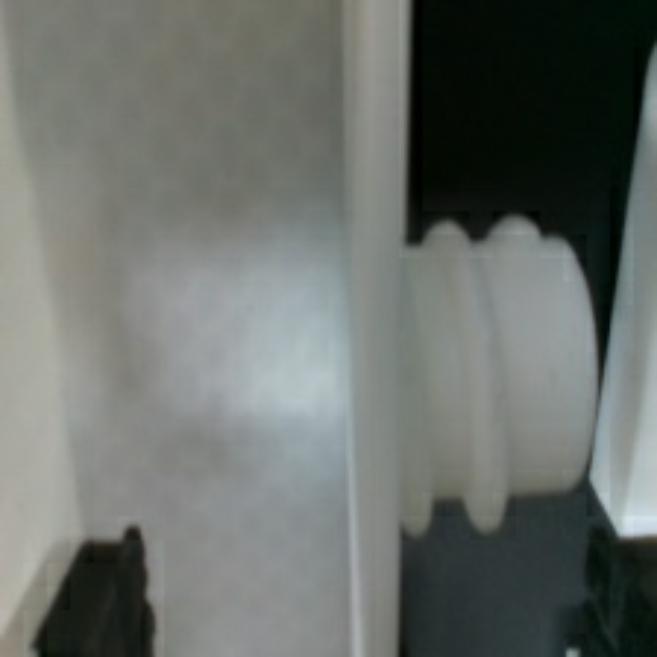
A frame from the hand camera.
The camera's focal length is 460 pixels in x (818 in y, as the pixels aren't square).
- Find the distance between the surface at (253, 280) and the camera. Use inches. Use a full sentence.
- In this image, the depth of the surface at (253, 280) is roughly 3.6 inches.
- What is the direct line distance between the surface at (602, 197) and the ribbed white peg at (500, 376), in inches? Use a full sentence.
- The distance of the surface at (602, 197) from the ribbed white peg at (500, 376) is about 2.0 inches.
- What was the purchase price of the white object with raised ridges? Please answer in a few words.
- The photo cannot tell.
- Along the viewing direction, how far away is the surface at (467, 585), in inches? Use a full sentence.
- The surface at (467, 585) is at a depth of 4.4 inches.
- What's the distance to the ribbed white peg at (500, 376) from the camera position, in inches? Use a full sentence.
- The depth at the ribbed white peg at (500, 376) is 2.3 inches.
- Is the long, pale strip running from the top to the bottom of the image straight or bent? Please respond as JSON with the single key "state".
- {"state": "straight"}
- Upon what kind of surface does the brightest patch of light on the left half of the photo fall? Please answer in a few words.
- On a grey, flat surface.
